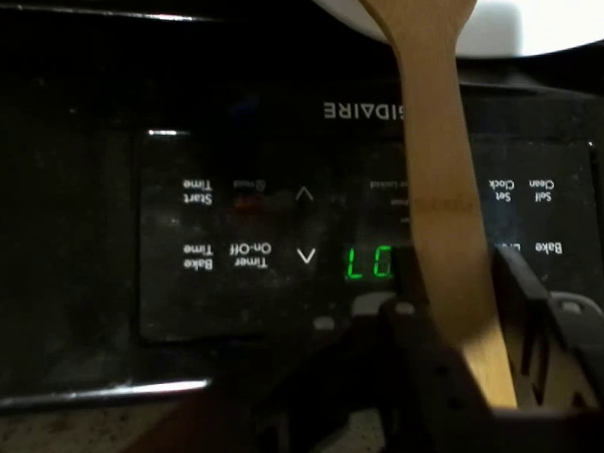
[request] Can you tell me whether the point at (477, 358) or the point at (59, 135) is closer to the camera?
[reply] The point at (477, 358) is closer.
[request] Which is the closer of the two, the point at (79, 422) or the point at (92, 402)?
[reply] The point at (92, 402) is nearer the lens.
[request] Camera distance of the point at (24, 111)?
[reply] About 10 inches from the camera.
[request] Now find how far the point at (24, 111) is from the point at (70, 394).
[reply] 5 inches
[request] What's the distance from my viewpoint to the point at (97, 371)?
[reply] It's 9 inches away.
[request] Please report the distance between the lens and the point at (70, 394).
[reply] Maybe 9 inches.
